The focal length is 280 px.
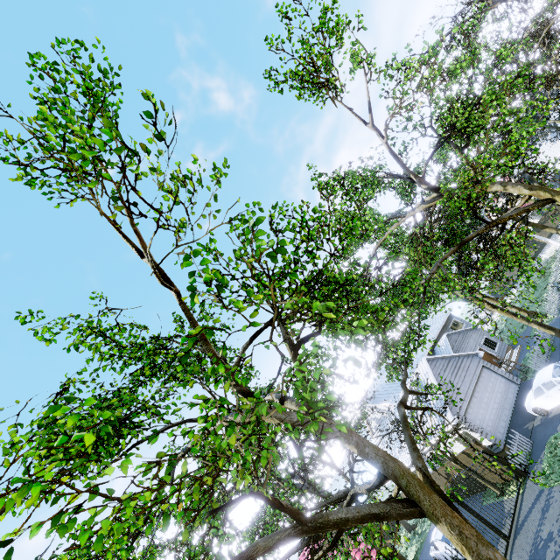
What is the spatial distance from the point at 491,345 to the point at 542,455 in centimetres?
1624

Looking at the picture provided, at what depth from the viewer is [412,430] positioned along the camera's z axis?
17.8m

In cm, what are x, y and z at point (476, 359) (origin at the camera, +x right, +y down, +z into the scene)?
(1540, 621, 2195)

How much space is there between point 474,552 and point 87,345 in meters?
7.97

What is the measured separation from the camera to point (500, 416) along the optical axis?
62.2 feet

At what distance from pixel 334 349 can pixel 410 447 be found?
468 cm

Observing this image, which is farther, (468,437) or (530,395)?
(468,437)

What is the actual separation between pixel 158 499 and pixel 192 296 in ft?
6.98

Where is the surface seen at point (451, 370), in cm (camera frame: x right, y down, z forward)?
(1303, 690, 2133)

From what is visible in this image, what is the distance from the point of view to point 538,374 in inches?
645

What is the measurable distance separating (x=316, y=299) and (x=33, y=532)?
5.96 meters

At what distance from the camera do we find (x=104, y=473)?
2.59 m

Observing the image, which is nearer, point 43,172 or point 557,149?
point 43,172

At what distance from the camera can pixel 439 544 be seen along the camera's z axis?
54.6 feet

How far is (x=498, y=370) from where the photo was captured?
2125 cm

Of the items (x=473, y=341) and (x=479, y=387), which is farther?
(x=473, y=341)

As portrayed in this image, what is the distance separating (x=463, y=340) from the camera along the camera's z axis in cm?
2902

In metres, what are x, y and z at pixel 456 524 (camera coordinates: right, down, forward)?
(2.81, 3.89, 4.46)

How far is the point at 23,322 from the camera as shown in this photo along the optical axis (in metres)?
6.33

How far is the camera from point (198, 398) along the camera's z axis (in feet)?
11.1

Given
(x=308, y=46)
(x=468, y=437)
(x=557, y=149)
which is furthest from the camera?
(x=557, y=149)

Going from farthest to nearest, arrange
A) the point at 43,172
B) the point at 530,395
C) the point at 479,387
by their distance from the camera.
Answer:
the point at 479,387, the point at 530,395, the point at 43,172

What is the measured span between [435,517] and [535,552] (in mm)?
12868
